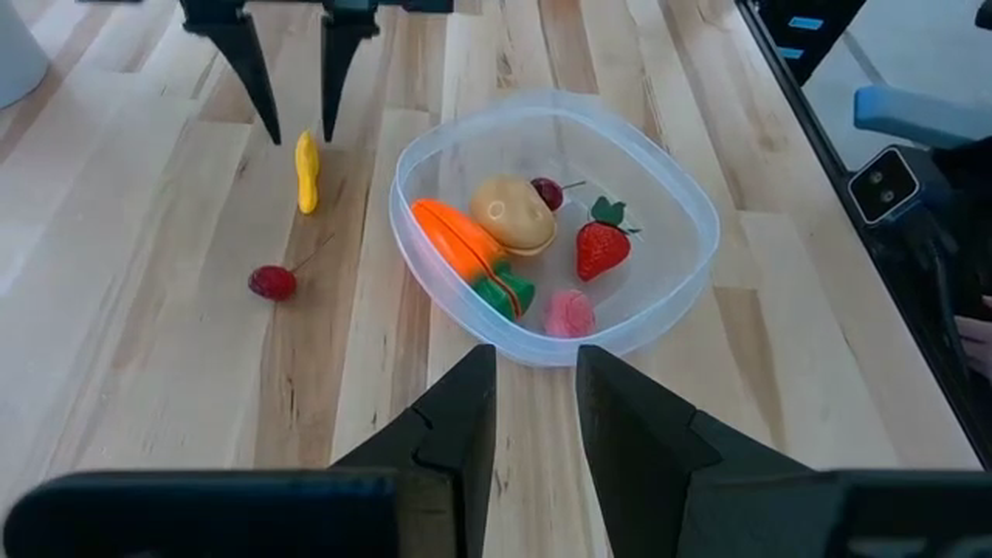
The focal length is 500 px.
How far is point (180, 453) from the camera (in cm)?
23.6
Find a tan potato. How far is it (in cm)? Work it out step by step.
Pixel: (507, 208)
Opposite edges: (485, 183), (547, 246)
Apparent size = √((547 - 485)² + (246 - 183)²) = 88 px
Actual size ≈ 5.4 cm
Depth = focal length × actual size / apparent size = 500 × 5.4 / 88 = 30.7 cm
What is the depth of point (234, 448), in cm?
24.0
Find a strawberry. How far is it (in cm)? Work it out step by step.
Pixel: (600, 241)
Opposite edges: (580, 230), (628, 254)
Apparent size = √((628 - 580)² + (254 - 230)²) = 54 px
Actual size ≈ 3.2 cm
Depth = focal length × actual size / apparent size = 500 × 3.2 / 54 = 29.6 cm
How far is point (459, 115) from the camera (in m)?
0.389
